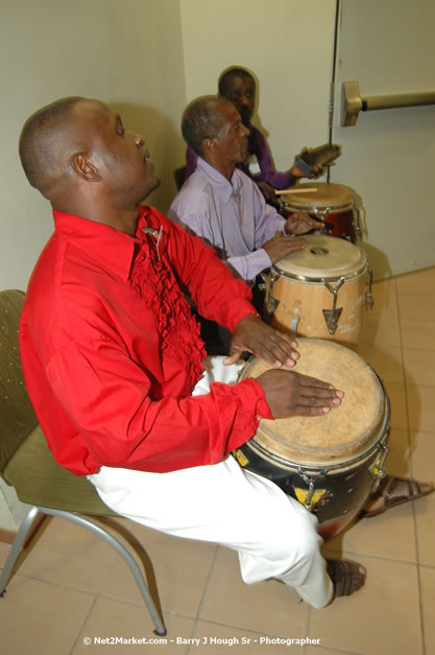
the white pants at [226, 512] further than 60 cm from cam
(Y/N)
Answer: Y.
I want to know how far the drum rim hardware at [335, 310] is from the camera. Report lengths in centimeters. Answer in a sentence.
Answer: From where the picture was taken, the drum rim hardware at [335, 310] is about 166.4 cm away.
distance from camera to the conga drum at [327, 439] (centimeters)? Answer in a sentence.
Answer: The conga drum at [327, 439] is at a depth of 120.5 cm.
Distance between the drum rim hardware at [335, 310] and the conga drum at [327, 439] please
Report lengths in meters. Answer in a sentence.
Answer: The vector from the drum rim hardware at [335, 310] to the conga drum at [327, 439] has a length of 0.544 m.
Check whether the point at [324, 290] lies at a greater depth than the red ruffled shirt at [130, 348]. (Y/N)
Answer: Y.
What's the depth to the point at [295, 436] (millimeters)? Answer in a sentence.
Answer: The camera sees the point at [295, 436] at a depth of 1213 mm.
